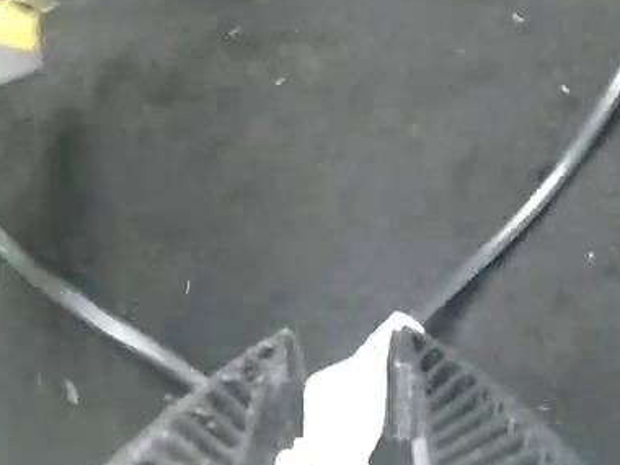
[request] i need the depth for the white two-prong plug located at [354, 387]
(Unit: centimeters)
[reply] 18.3
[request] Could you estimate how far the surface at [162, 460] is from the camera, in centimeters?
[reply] 9.5
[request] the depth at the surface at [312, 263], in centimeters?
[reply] 19.3
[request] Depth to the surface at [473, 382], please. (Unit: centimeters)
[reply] 11.3
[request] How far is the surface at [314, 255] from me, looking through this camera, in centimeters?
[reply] 19.3
